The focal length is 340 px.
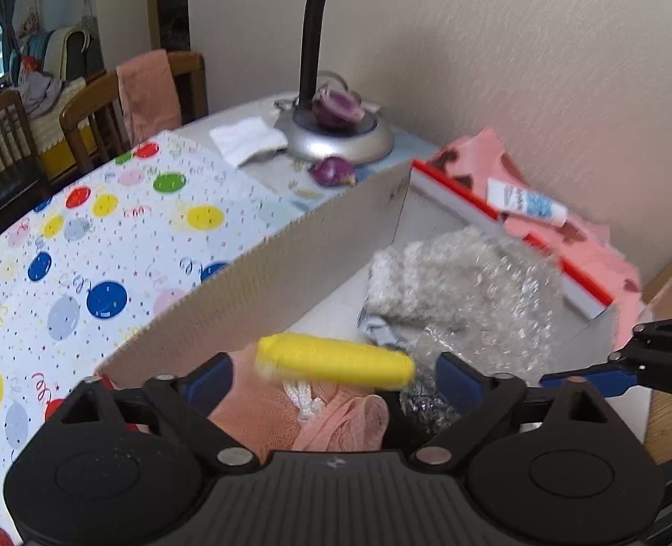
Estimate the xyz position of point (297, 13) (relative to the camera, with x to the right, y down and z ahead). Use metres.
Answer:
(-0.078, -0.533, 0.542)

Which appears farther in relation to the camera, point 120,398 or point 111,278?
point 111,278

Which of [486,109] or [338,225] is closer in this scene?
[338,225]

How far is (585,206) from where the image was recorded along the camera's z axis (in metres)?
0.43

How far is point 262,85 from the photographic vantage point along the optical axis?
73.3 cm

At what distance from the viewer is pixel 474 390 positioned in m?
0.10

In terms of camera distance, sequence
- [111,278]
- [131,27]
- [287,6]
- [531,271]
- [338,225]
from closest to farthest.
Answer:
[531,271]
[338,225]
[111,278]
[287,6]
[131,27]

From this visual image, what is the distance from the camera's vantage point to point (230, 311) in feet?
0.68

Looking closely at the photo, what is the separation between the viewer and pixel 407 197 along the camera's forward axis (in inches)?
11.85

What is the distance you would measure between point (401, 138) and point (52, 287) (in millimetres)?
539

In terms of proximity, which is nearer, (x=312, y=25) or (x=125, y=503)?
(x=125, y=503)

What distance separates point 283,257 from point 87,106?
2.713 feet

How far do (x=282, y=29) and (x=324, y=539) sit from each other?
31.45 inches

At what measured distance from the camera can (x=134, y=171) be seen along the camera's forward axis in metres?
0.41

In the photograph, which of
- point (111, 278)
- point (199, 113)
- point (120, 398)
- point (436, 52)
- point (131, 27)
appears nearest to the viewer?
point (120, 398)

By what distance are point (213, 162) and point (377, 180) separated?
267 mm

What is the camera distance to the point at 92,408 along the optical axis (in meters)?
0.07

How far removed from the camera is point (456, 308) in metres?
0.20

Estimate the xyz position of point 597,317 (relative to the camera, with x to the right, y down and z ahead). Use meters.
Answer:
(0.210, 0.035, 0.210)

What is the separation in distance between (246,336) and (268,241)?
0.260ft

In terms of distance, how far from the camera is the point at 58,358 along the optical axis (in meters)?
0.23

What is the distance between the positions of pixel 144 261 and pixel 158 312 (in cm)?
7.1

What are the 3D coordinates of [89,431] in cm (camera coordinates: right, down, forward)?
(-5.6, 3.6, 5.5)
